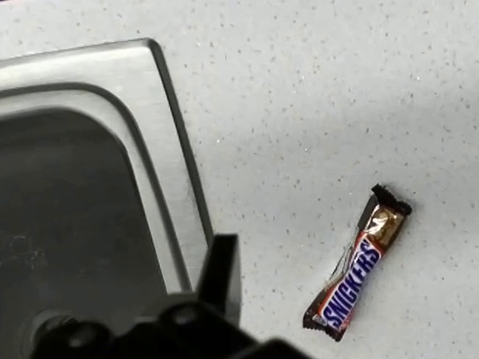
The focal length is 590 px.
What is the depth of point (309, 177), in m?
0.44
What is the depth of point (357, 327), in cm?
48.5
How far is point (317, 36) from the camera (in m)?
0.41
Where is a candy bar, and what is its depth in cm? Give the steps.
Position in the image: (357, 270)
Edges: (321, 330), (394, 195)
Size in pixels = sqrt((394 - 321)**2 + (330 - 195)**2) = 153 px
Physical size ~ 12.3 cm
Distance from the camera = focal length * physical size / size in pixels = 590 * 12.3 / 153 = 47.4 cm
